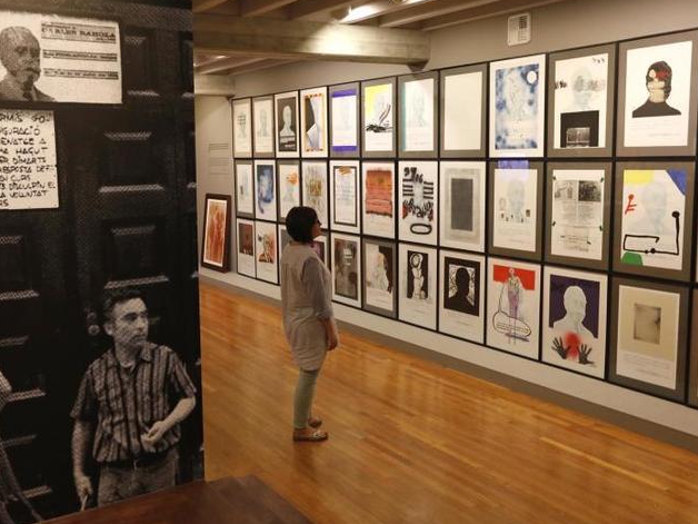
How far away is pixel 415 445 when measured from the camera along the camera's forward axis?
4672mm

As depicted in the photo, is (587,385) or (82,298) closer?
(82,298)

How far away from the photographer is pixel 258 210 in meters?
9.33

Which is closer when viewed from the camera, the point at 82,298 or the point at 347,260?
the point at 82,298

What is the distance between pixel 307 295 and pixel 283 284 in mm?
205

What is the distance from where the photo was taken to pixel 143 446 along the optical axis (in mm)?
2618

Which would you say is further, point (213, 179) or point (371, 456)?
point (213, 179)

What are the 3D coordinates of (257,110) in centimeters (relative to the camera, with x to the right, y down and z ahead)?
(-114, -188, 907)

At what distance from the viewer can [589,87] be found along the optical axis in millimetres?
5103

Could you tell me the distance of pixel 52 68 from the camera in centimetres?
229

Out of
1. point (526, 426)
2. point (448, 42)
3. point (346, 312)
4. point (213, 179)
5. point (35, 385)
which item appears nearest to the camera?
point (35, 385)

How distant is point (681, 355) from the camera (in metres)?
4.73

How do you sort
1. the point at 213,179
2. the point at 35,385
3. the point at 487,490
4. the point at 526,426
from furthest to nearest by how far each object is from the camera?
the point at 213,179, the point at 526,426, the point at 487,490, the point at 35,385

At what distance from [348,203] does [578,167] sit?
2.88 meters

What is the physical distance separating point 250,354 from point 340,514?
3209 mm

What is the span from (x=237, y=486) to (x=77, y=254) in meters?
0.95

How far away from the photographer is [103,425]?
100 inches

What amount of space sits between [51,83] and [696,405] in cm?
419

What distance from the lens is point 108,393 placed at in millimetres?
2529

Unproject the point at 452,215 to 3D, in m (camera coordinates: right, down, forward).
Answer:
(0.90, -0.40, 6.36)

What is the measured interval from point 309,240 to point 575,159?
6.81 feet

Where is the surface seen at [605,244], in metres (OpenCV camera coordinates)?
(1.77, -0.12, 5.13)

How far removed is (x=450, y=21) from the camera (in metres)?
5.93
